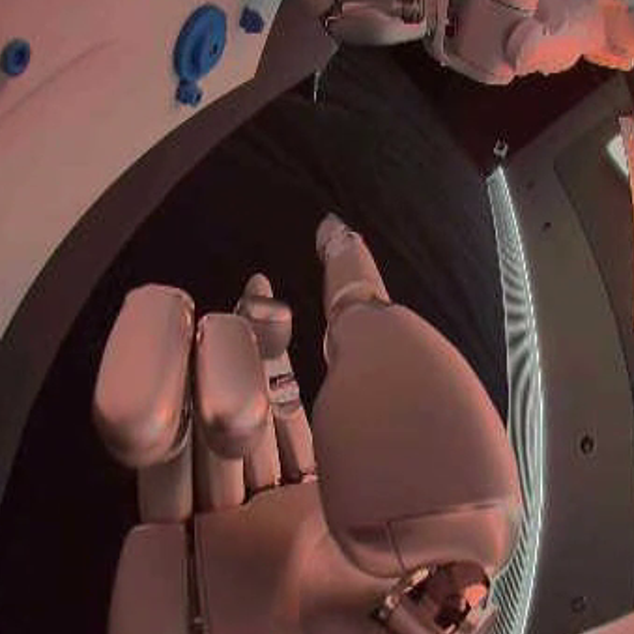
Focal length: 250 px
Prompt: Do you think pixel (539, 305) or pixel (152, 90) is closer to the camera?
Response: pixel (152, 90)

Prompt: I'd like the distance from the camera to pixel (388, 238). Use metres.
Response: 1.010

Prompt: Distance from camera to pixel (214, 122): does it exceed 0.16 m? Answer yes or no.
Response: Yes

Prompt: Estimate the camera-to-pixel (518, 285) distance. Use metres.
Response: 1.506

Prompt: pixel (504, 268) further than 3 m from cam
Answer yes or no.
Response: No

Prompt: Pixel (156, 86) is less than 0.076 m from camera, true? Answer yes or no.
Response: No

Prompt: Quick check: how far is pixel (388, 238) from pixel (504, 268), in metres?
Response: 1.341

